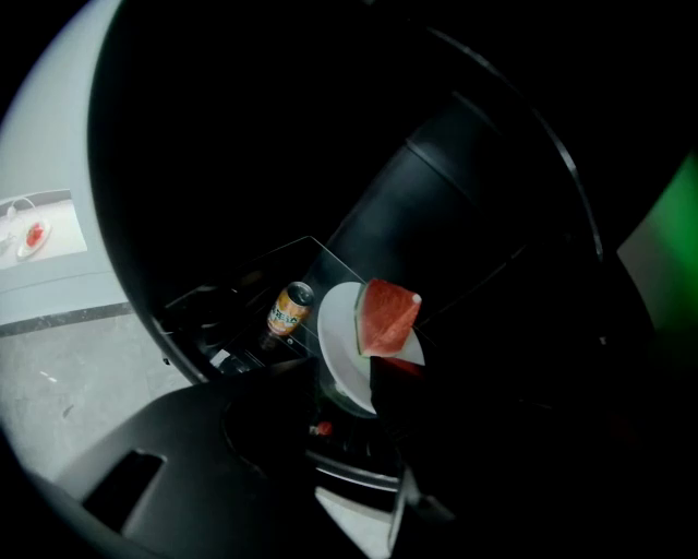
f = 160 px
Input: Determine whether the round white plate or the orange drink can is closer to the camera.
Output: round white plate
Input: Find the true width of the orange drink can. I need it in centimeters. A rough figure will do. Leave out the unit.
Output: 6
